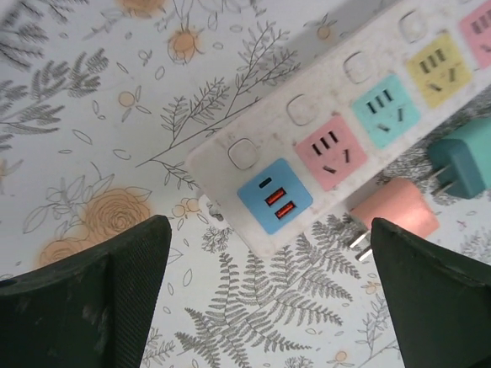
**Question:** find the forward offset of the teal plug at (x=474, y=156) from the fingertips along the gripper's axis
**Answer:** 7.1cm

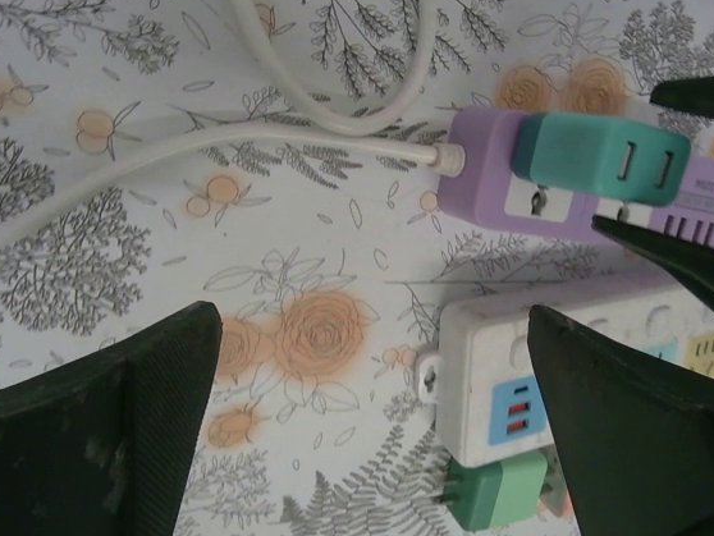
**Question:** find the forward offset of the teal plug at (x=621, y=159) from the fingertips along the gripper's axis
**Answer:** 4.4cm

